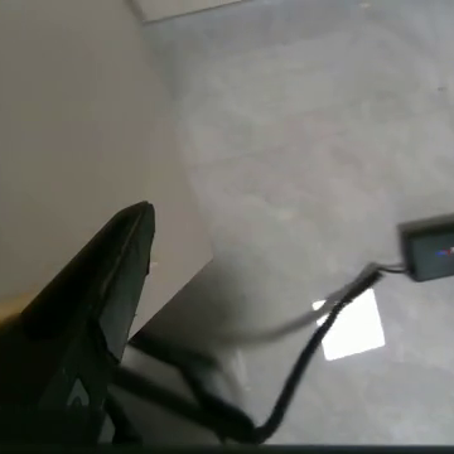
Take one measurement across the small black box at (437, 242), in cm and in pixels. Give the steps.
Physical size ≈ 11.5 cm
Opposite edges: (433, 218), (444, 276)
Size in pixels = √((444 - 433)² + (276 - 218)²) = 59 px
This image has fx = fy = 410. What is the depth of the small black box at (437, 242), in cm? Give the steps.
Distance = focal length × physical size / size in pixels = 410 × 11.5 / 59 = 79.9 cm
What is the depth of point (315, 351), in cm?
80.2
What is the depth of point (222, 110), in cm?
76.1
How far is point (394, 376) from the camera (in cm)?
80.7
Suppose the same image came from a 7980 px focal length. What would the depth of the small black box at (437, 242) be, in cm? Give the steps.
Distance = focal length × physical size / size in pixels = 7980 × 11.5 / 59 = 1555.4 cm
